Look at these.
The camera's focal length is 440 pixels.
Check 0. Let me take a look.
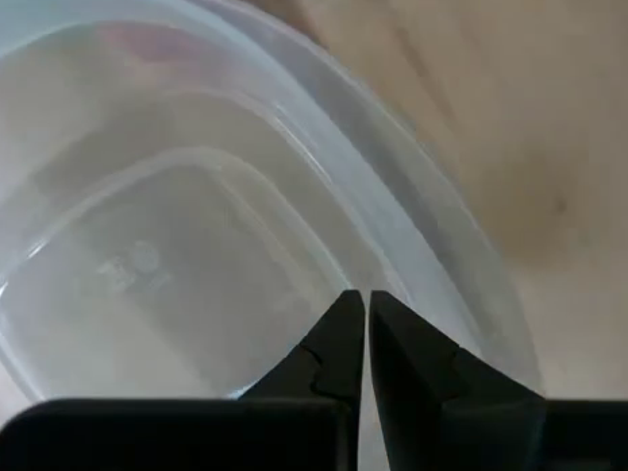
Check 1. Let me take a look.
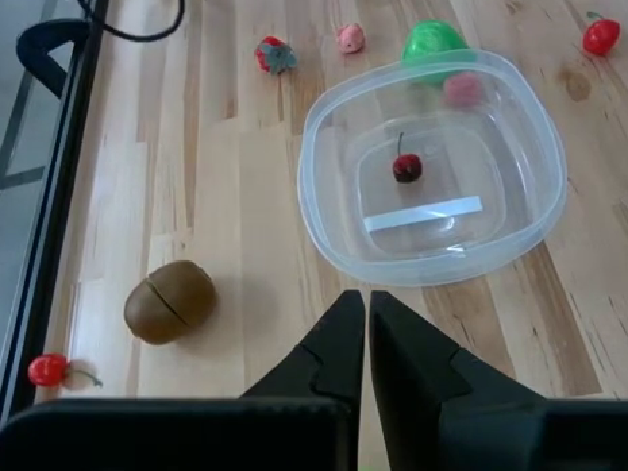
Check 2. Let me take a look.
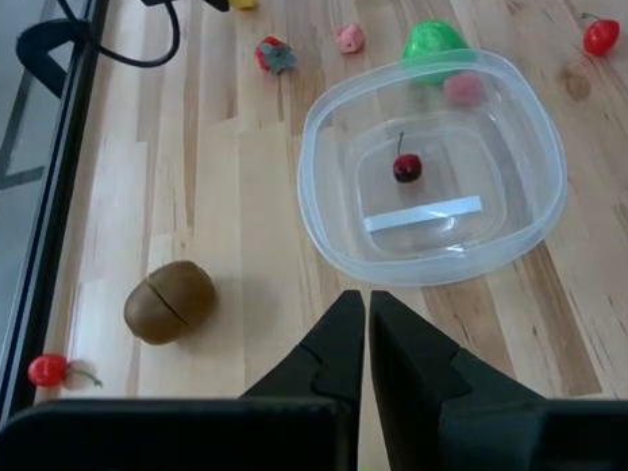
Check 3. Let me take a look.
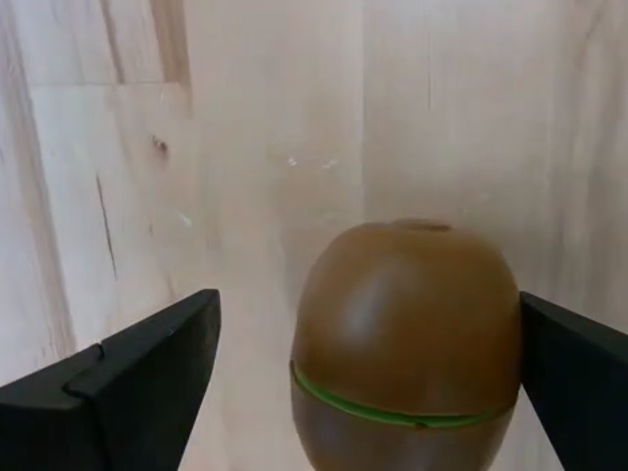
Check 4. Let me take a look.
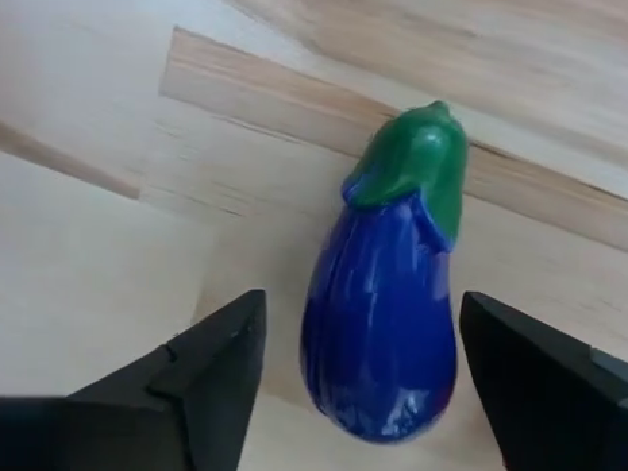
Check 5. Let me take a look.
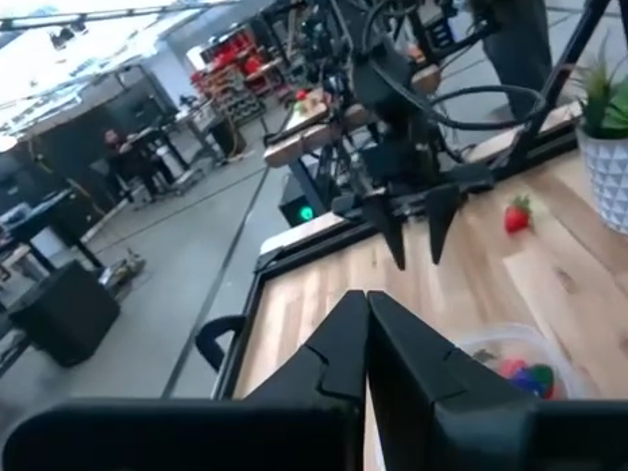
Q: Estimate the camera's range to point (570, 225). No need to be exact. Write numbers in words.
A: Fifty-six centimetres
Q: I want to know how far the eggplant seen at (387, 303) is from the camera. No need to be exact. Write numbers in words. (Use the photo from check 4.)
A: Nine centimetres
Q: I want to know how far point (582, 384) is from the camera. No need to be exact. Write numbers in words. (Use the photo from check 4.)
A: Six centimetres
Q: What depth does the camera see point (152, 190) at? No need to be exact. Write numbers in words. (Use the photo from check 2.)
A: Forty-two centimetres
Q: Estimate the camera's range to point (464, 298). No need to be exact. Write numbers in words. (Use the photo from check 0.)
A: Thirteen centimetres
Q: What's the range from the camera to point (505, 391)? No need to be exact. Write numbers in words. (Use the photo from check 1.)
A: Six centimetres
